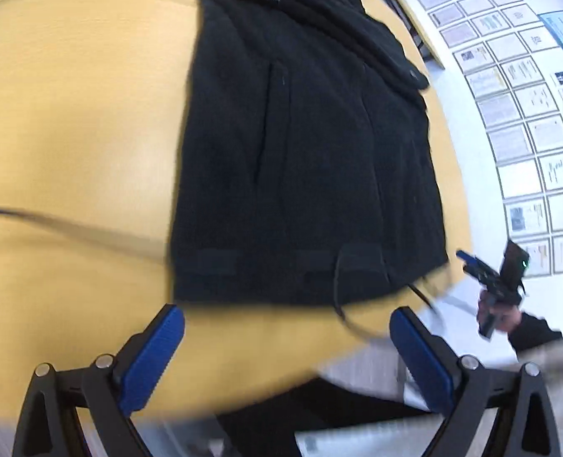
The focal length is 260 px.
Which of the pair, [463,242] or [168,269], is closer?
[168,269]

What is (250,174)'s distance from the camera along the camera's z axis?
24.7cm

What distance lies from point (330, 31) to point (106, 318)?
1.648ft

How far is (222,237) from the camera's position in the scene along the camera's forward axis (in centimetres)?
22.3

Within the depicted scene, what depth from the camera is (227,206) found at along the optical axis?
0.229 m

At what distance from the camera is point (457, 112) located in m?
1.450

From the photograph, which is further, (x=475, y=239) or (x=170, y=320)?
(x=475, y=239)

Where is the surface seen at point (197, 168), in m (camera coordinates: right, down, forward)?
(-0.074, -0.053, 0.214)

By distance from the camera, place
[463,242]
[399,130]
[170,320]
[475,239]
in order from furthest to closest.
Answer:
[475,239], [463,242], [399,130], [170,320]

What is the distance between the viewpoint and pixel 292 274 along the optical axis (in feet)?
0.865

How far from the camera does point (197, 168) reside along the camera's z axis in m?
0.214

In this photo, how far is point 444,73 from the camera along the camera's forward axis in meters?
1.495

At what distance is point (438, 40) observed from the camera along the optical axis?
1484 mm

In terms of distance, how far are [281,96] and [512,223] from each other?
1.707m

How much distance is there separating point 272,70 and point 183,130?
14.6 cm

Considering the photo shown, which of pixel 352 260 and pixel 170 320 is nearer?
pixel 170 320

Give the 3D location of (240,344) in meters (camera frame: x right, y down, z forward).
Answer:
(-0.040, 0.109, 0.223)

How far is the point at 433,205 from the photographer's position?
19.38 inches

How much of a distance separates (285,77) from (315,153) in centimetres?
10.9

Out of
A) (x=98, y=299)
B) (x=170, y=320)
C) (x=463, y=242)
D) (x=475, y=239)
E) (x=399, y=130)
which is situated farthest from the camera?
(x=475, y=239)

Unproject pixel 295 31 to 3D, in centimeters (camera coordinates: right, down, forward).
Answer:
(1.8, -30.0, 30.8)

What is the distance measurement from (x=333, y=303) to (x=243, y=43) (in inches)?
13.25

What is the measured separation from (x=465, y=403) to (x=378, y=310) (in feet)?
1.069
